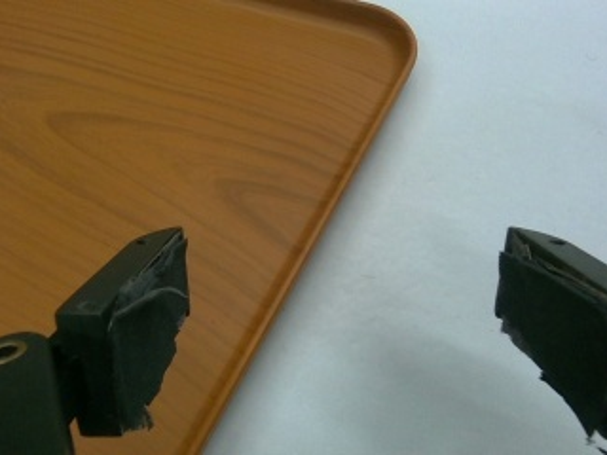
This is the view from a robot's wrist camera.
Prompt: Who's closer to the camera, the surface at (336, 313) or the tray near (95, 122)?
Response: It's the surface at (336, 313).

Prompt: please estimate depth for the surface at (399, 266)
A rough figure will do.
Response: About 15 centimetres.

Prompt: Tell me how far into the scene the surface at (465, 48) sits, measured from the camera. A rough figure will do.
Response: Estimated at 21 centimetres.

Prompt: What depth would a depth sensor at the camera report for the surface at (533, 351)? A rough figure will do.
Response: Approximately 8 centimetres.

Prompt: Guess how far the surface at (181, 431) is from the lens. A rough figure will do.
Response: I'd say 13 centimetres.

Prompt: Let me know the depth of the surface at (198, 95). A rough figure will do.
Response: It's roughly 20 centimetres from the lens.

